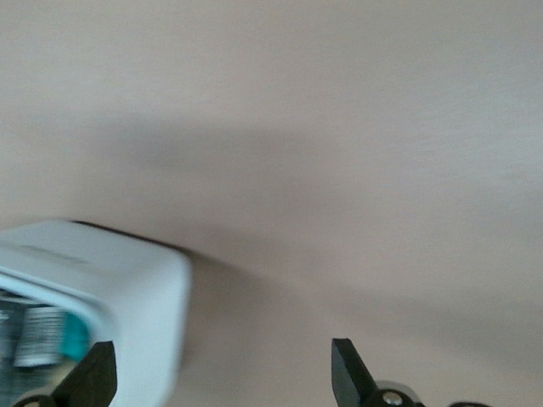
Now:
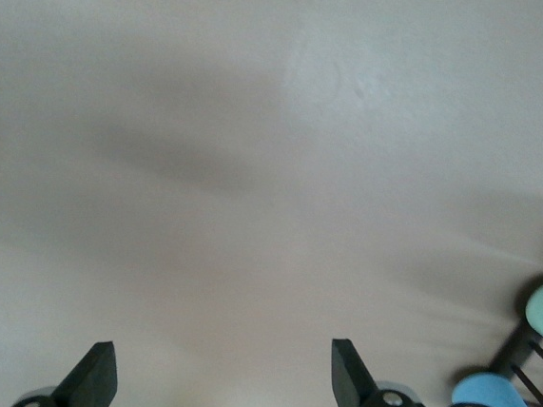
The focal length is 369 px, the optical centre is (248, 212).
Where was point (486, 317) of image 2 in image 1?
out of view
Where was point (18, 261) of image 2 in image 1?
out of view
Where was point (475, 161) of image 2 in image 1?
out of view
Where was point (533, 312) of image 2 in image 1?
out of view
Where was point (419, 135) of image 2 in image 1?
out of view
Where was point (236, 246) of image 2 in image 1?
out of view
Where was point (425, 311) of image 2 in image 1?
out of view
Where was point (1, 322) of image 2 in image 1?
out of view
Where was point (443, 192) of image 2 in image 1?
out of view
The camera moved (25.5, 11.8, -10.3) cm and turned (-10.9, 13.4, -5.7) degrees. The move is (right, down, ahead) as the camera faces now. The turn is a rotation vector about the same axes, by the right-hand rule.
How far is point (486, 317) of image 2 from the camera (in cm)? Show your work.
Match in image 1: out of view, so can't triangulate
Depth by eye ≈ 45.3 cm
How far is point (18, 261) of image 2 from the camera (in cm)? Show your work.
Match in image 1: out of view, so can't triangulate
Depth by eye ≈ 46.8 cm
